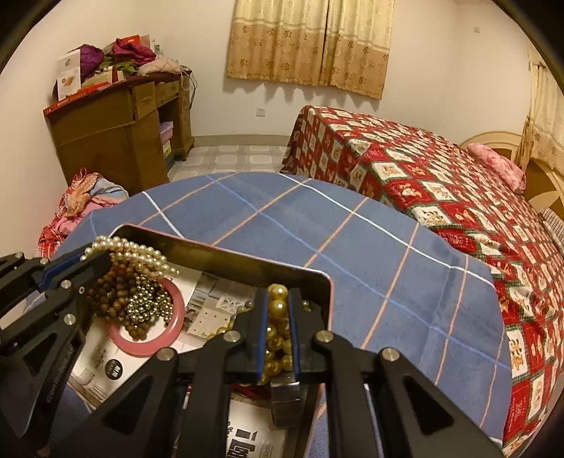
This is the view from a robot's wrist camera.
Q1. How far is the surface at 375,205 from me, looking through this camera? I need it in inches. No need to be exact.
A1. It's about 12 inches away.

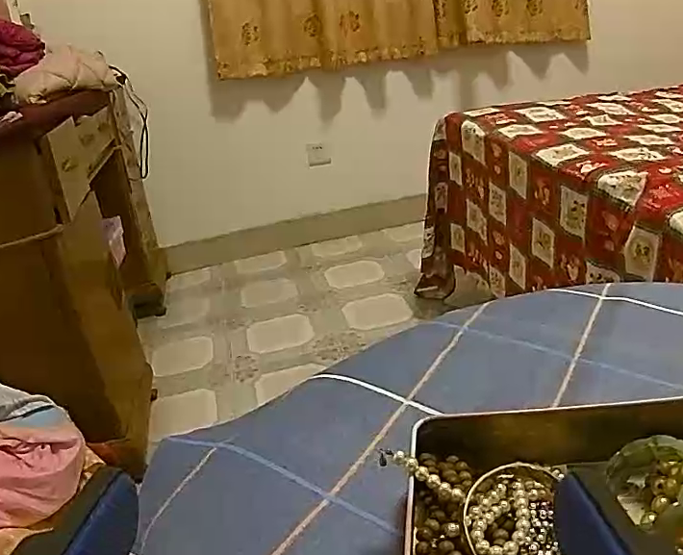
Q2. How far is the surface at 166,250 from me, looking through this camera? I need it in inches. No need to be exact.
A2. It's about 88 inches away.

